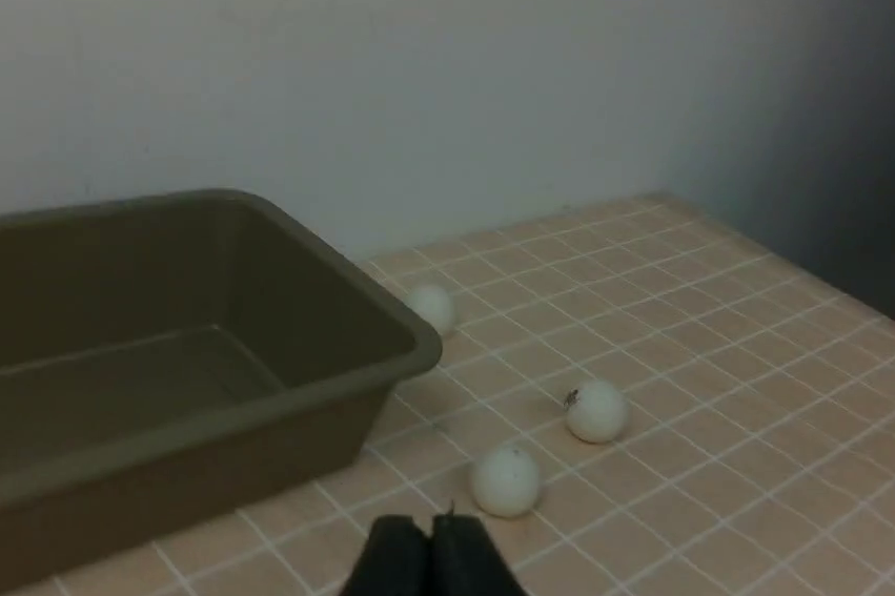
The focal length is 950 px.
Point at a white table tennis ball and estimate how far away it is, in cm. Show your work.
Location: (503, 477)
Opposite edges: (505, 446), (505, 517)
Size in pixels = 517 − 446 = 71 px
Actual size ≈ 4.0 cm
Distance from the camera = focal length × actual size ÷ size in pixels = 950 × 4.0 ÷ 71 = 53.5 cm
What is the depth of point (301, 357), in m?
0.596
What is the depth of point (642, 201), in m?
1.016
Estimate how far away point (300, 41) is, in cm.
62.1
